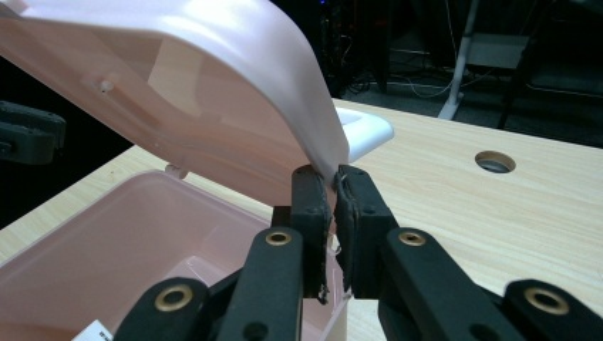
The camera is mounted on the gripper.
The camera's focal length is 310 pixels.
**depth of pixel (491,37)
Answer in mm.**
It's roughly 1391 mm from the lens.

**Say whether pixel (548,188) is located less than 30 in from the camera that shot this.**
Yes.

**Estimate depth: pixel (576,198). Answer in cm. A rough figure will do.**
36 cm, roughly.

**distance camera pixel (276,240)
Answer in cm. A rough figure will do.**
It's roughly 7 cm from the lens.

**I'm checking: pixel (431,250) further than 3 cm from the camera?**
Yes.

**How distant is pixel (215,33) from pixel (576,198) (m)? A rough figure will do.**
About 0.46 m, straight-line.

